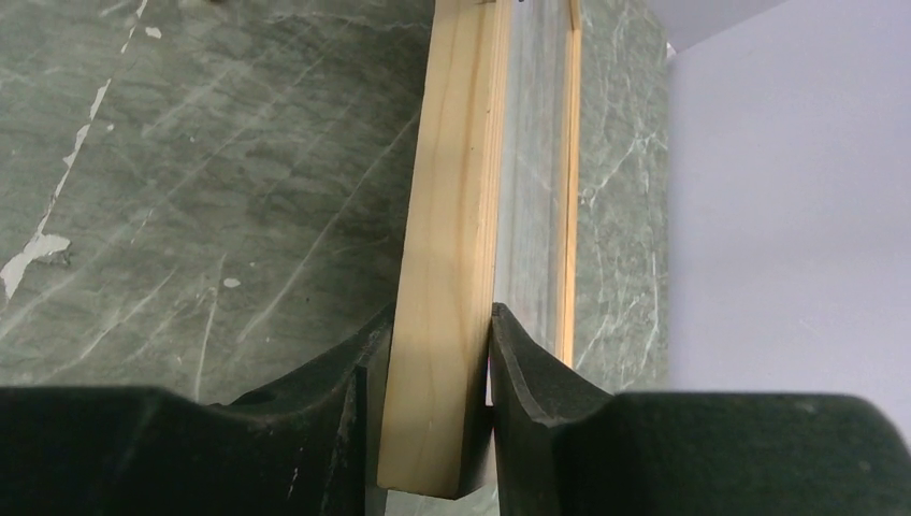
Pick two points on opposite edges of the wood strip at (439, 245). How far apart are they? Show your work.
Physical span ≈ 2.4 cm
Endpoints: (405, 242), (493, 251)
Span in the image = √((493 - 405)² + (251 - 242)²) = 88 px
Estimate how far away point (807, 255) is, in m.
0.55
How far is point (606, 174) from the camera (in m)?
0.55
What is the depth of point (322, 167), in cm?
30.7
